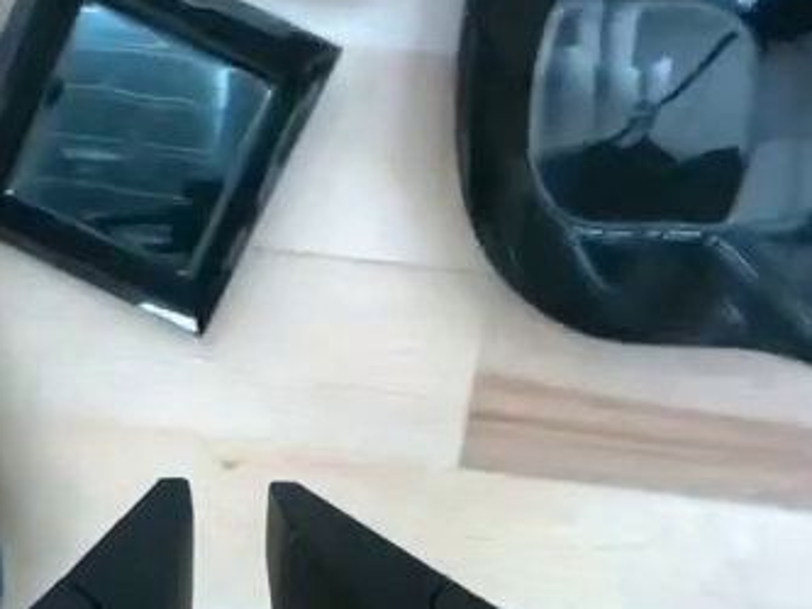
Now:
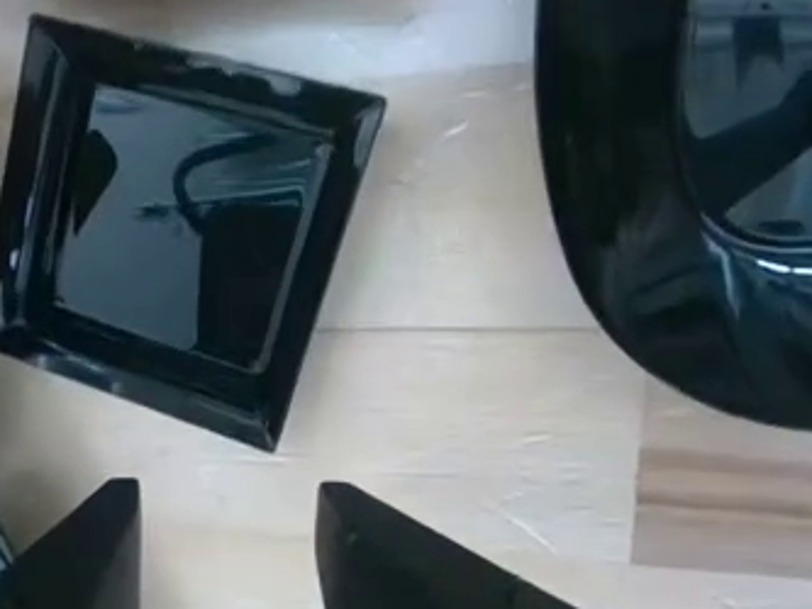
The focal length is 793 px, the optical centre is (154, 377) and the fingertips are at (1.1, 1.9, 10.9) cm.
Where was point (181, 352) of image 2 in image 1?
[122, 248]
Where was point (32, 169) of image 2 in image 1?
[15, 65]
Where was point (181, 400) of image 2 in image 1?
[119, 293]
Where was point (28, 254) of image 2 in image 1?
out of view
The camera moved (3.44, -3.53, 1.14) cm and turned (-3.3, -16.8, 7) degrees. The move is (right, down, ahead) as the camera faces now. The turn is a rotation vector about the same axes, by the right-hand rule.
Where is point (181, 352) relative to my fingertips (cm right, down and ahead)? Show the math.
In image 1: (122, 248)
Lens distortion: small
Without the rotation = (122, 248) rotated by (3.3, 16.8, -7) degrees = (340, 186)
Shift in y = 186 - 352 = -166 px
Pixels from centre = 186 - 377 = -191 px
Depth = (focal length × move down - pixels from centre × move ahead) / shift = (793 × (-3.53) - (-191) × 1.14) / (-166) = (-2799.29 - (-217.74)) / (-166) = -2581.55 / (-166) = 15.6 cm
Right of the camera = (x - centre x) × depth / focal length = (181 - 154) × 15.6 / 793 = 0.5 cm
Down from the camera = (y - centre y) × depth / focal length = (352 - 377) × 15.6 / 793 = -0.5 cm
From the fingertips = (right, down, depth) - fingertips = (0.5, -0.5, 15.6) - (1.1, 1.9, 10.9) = (-0.6, -2.4, 4.7) cm
Is that point where the fingertips would close? no
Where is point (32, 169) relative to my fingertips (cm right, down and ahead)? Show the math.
In image 1: (15, 65)
Lens distortion: small
Without the rotation = (15, 65) rotated by (3.3, 16.8, -7) degrees = (208, 21)
Shift in x = 208 - 32 = 176 px
Pixels from centre = 208 - 154 = 54 px
Depth = (focal length × move right - pixels from centre × move ahead) / shift = (793 × 3.44 - 54 × 1.14) / 176 = (2727.92 - 61.56) / 176 = 2666.36 / 176 = 15.1 cm
Right of the camera = (x - centre x) × depth / focal length = (32 - 154) × 15.1 / 793 = -2.3 cm
Down from the camera = (y - centre y) × depth / focal length = (169 - 377) × 15.1 / 793 = -4.0 cm
From the fingertips = (right, down, depth) - fingertips = (-2.3, -4.0, 15.1) - (1.1, 1.9, 10.9) = (-3.4, -5.9, 4.2) cm
Is that point where the fingertips would close? no
